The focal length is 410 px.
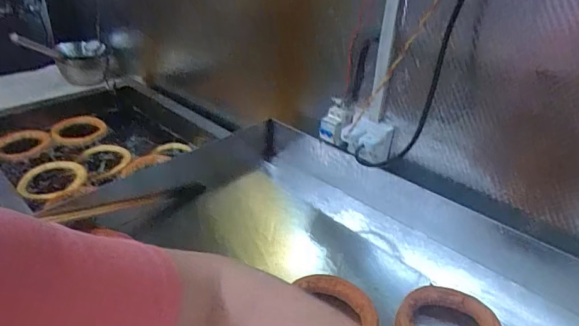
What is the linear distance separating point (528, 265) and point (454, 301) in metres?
0.20

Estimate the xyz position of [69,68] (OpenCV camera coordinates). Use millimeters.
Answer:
(-936, -403, 1746)

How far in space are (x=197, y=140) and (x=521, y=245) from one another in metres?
1.01

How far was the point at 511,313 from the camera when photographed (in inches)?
30.48

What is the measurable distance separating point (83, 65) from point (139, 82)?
0.31 metres

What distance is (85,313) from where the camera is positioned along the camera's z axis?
26.0 cm

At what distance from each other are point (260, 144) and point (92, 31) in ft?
3.10

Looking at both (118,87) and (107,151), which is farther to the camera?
(118,87)

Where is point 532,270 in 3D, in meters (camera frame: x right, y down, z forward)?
(0.439, 0.195, 0.741)

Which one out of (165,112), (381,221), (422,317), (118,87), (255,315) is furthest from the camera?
(118,87)

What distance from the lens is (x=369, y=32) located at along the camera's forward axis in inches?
32.13

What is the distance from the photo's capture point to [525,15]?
0.69 m

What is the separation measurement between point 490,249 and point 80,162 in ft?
3.61

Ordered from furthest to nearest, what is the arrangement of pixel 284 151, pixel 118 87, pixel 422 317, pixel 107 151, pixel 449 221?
pixel 118 87 > pixel 107 151 > pixel 284 151 > pixel 449 221 > pixel 422 317

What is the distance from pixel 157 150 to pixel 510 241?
986 mm

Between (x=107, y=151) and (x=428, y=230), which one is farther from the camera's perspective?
(x=107, y=151)

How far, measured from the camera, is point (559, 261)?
711 millimetres

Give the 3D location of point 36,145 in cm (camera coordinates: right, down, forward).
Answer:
(-85.9, -6.1, 139.2)

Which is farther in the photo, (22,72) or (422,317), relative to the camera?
(22,72)

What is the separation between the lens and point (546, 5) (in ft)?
2.27

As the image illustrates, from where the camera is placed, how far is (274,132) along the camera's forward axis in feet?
3.67

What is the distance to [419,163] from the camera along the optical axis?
0.83m

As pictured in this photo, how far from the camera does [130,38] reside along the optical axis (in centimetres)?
154.4
